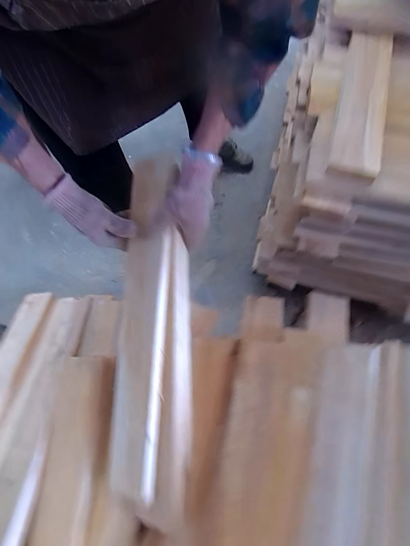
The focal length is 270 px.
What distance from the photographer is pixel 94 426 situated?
46.4 centimetres

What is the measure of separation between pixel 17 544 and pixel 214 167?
61.2 centimetres

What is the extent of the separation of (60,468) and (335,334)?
50.9 cm

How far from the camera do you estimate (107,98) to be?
0.489m

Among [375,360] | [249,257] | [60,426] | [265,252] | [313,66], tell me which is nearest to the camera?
[375,360]

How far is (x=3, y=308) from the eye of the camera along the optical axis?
86.6 centimetres

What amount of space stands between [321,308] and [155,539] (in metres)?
0.459

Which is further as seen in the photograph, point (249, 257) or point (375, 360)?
point (249, 257)

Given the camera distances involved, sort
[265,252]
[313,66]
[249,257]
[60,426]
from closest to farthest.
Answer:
[60,426]
[313,66]
[265,252]
[249,257]

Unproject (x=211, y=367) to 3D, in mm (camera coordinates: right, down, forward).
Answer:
(11, 166, 482)

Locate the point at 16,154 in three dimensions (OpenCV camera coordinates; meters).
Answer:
(-0.249, -0.156, 0.361)

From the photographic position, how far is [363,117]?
43.7 centimetres

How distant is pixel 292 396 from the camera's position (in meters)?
0.420

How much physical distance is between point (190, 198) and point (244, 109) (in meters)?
0.133

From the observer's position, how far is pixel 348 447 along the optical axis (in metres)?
0.367

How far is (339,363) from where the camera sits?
0.421 m

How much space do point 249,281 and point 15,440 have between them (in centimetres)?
72.2

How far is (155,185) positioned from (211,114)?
130 mm

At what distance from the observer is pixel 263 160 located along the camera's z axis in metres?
1.038

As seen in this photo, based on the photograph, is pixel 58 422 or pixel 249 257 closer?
pixel 58 422

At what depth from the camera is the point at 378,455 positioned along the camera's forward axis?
1.156ft

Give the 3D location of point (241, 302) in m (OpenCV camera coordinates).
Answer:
(0.125, 0.101, 0.925)

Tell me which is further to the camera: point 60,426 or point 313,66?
point 313,66
